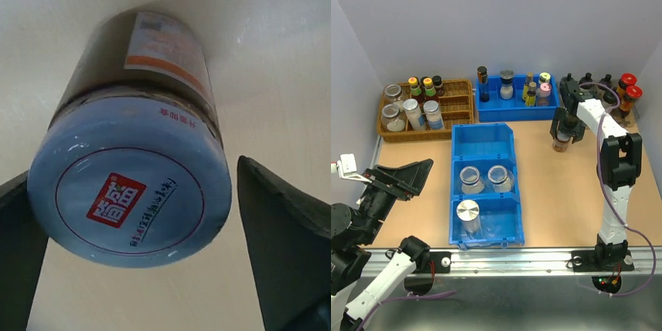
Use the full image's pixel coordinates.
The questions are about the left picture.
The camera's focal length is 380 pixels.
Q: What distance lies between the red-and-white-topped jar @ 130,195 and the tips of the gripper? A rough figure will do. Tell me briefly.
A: Distance is 47 mm.
